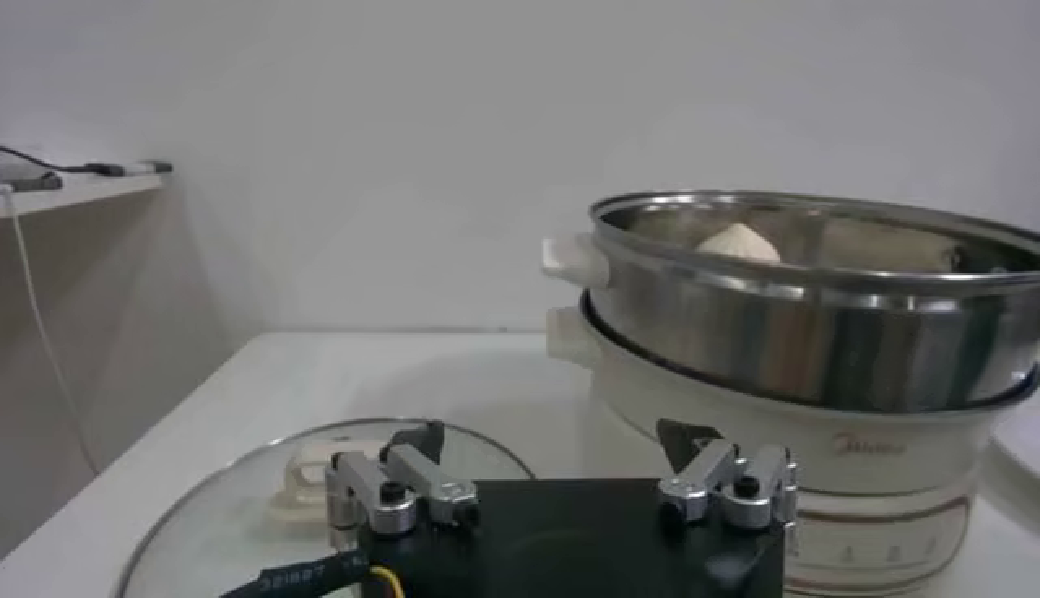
To fit around the white handle at (576,262), the fingers should spread 43 mm.
